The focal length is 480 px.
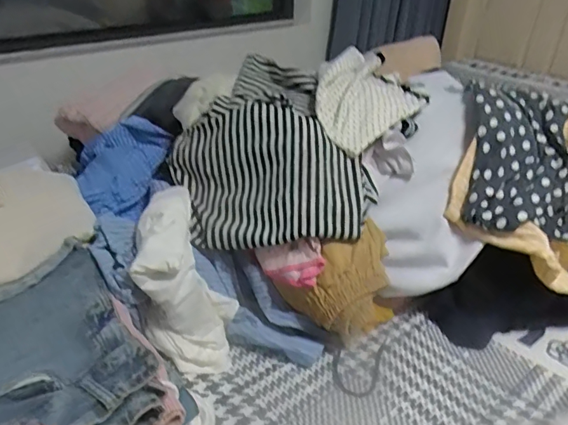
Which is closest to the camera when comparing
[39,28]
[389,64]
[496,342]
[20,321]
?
[20,321]

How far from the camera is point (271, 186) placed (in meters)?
0.749

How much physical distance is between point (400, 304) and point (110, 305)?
46.6 cm

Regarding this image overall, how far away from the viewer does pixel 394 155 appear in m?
0.791

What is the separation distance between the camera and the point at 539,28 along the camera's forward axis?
5.774 feet

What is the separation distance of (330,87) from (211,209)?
0.300 meters

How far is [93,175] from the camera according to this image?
95.6 cm

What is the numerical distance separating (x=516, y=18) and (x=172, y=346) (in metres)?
1.788

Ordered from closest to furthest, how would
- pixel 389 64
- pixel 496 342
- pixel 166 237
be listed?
pixel 166 237 < pixel 496 342 < pixel 389 64

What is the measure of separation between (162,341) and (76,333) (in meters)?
0.138

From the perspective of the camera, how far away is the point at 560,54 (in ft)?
5.689

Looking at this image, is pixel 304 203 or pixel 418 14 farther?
pixel 418 14

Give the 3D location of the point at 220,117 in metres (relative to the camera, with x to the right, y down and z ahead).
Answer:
(-0.103, -0.156, 0.790)

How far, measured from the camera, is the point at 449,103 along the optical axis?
0.854 meters

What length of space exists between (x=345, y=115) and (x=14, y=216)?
1.762 feet

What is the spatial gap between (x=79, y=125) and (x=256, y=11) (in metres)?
1.094

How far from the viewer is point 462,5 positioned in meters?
1.914

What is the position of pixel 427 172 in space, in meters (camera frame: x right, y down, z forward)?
(0.233, -0.066, 0.786)

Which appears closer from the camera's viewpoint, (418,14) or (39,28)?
(39,28)

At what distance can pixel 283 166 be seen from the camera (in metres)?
0.747

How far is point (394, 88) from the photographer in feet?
2.811

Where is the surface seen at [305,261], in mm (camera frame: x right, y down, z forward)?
(31, 72, 706)
